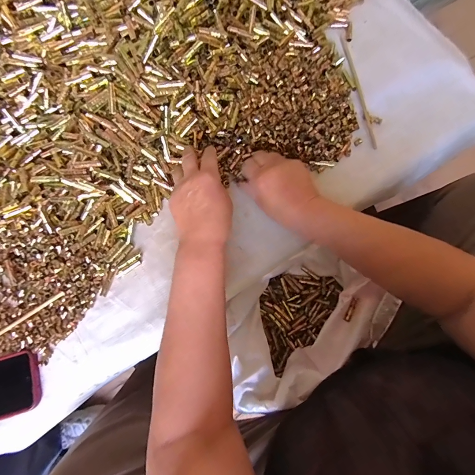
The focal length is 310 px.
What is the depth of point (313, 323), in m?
0.470
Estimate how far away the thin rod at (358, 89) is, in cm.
51.2
